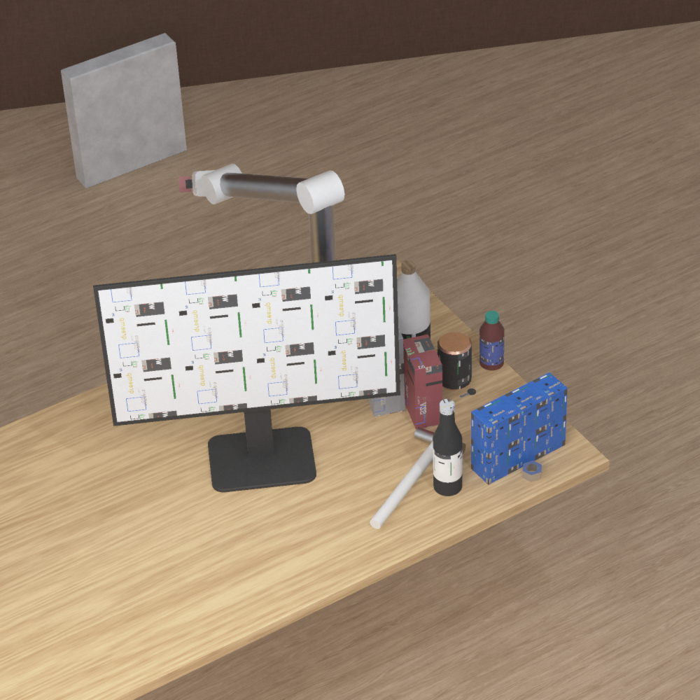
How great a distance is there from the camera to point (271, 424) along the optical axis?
4.529m

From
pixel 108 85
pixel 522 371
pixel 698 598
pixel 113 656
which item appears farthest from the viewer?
pixel 108 85

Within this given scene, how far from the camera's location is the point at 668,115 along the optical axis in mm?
6759

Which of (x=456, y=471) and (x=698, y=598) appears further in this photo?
(x=698, y=598)

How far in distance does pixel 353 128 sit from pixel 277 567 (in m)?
2.673

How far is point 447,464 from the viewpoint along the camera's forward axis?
4.425m

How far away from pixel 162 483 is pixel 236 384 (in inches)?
11.29

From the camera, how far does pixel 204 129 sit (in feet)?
22.283

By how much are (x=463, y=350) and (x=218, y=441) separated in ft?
1.845

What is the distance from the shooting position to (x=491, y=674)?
16.651 ft

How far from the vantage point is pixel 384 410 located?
4671 millimetres

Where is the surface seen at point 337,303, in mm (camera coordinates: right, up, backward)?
(-24, 93, -4324)

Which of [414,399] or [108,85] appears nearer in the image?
[414,399]

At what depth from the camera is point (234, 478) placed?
14.873 ft

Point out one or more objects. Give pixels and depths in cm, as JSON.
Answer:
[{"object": "monitor", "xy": [251, 355], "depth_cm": 438.6}]

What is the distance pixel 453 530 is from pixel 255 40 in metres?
2.890

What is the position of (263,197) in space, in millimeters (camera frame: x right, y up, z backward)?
(-182, 321, -4551)

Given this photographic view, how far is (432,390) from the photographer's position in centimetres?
457.9
